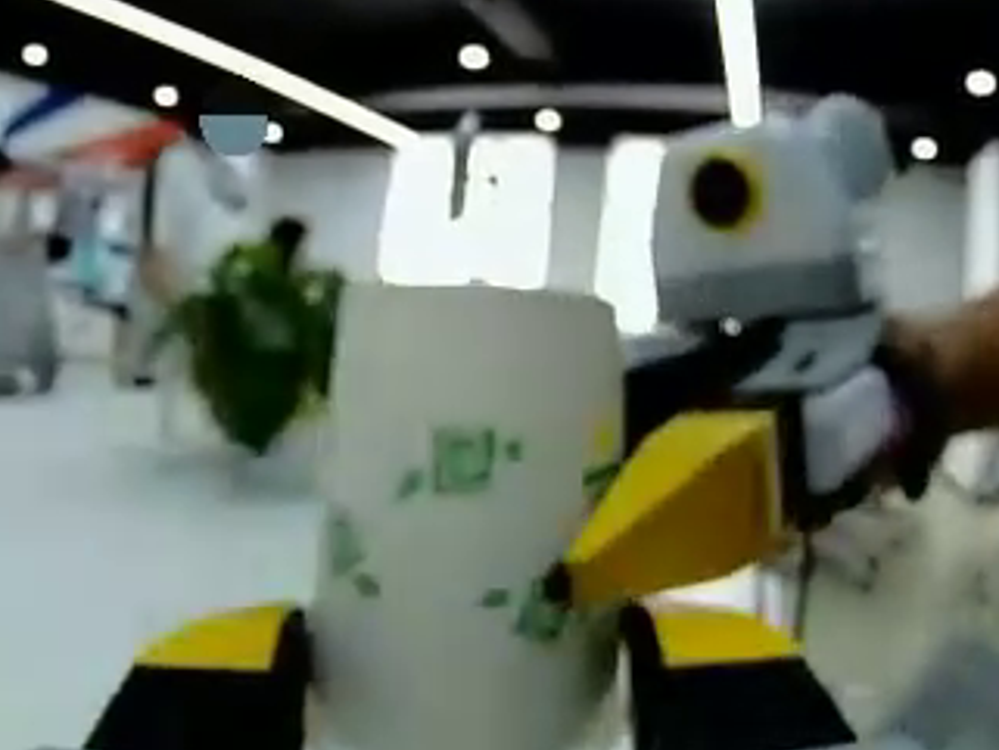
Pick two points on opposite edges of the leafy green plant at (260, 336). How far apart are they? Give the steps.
Actual span ≈ 22.4 cm
Endpoints: (198, 388), (338, 274)
Span in pixels = √((338 − 198)² + (388 − 274)²) = 181 px
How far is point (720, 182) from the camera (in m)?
0.187
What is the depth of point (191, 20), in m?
4.138
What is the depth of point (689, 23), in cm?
357.8
